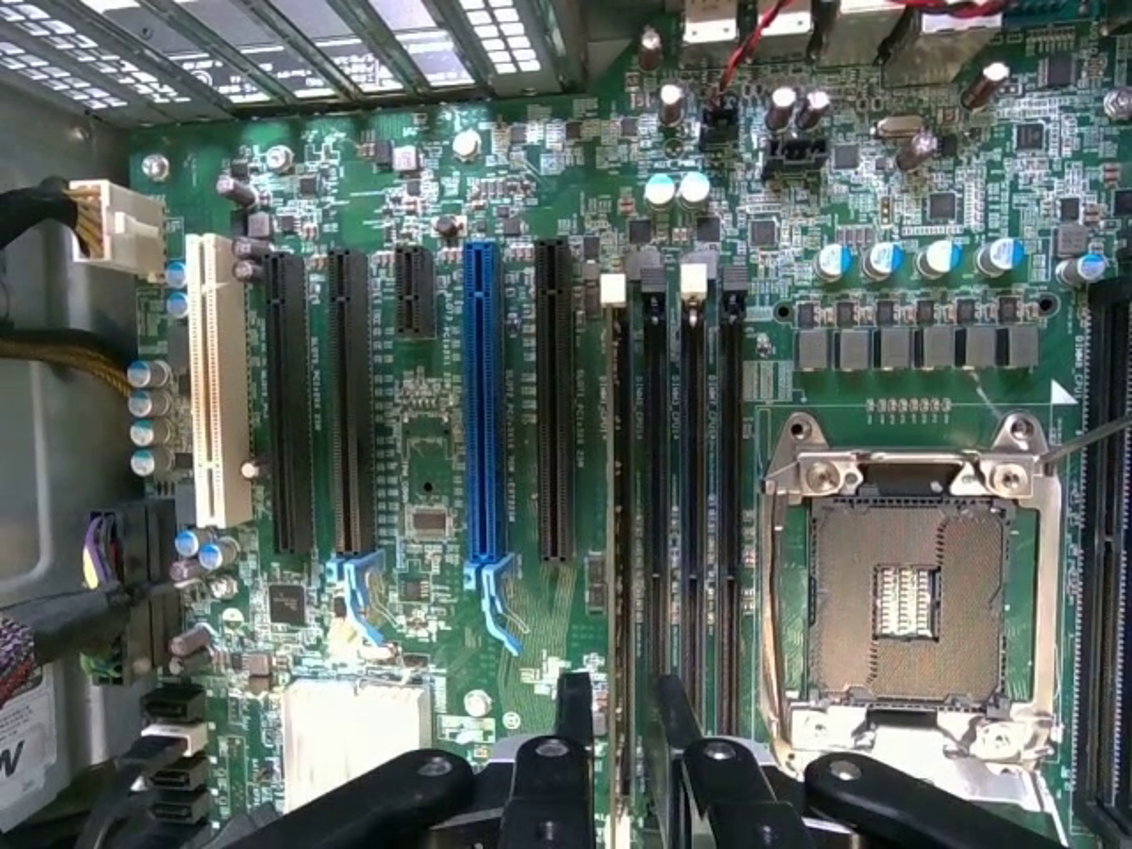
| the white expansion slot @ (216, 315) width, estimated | 0.015 meters |
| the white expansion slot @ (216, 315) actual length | 0.085 meters |
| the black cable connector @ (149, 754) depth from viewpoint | 0.211 meters |
